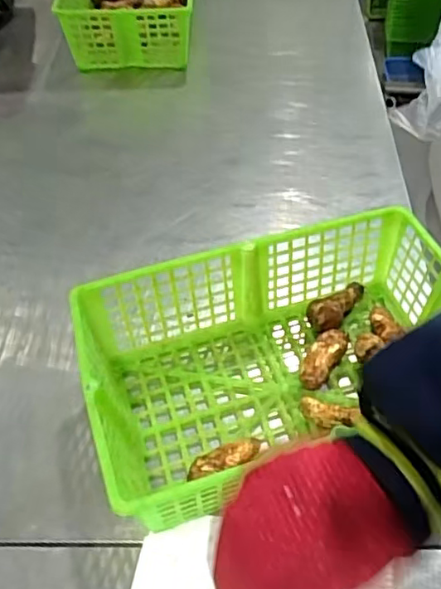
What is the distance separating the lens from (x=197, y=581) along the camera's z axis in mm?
473

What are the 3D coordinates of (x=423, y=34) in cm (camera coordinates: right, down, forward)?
(70.9, -90.8, 202.0)

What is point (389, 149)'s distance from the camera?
823mm

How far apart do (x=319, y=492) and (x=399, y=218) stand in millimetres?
375

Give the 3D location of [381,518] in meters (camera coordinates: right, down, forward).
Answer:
(0.079, 0.109, 0.285)

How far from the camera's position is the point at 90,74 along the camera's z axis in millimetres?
959

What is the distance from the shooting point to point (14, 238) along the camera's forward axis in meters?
0.731

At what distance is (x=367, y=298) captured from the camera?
2.119 feet

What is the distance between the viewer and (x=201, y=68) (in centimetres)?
94.1

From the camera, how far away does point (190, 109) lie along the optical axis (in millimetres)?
884

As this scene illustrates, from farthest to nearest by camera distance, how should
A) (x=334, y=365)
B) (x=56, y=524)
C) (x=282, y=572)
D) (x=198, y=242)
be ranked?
(x=198, y=242) → (x=334, y=365) → (x=56, y=524) → (x=282, y=572)

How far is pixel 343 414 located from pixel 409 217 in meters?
0.209

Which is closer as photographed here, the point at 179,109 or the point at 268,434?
the point at 268,434

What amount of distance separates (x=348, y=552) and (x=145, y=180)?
593 mm

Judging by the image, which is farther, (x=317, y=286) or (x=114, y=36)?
(x=114, y=36)

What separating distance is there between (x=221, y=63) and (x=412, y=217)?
517mm

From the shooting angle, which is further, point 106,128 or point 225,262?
point 106,128

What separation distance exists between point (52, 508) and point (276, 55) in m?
0.773

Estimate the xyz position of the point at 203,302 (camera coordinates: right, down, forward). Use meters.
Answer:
(-0.016, 0.008, 0.600)

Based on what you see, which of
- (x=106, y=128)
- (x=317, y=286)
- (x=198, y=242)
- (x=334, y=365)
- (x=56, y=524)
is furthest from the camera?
(x=106, y=128)

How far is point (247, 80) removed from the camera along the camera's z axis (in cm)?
93.2

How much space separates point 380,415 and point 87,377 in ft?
0.825

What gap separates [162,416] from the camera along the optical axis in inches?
22.34
